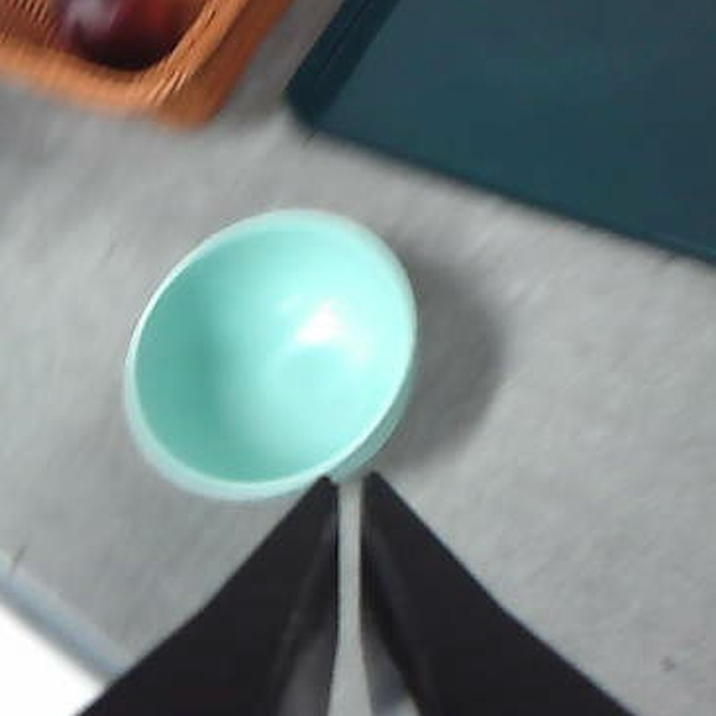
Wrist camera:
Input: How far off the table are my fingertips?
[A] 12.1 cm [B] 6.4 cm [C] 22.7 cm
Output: C
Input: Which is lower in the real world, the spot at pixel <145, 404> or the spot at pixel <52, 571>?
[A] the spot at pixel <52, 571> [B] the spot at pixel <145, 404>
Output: A
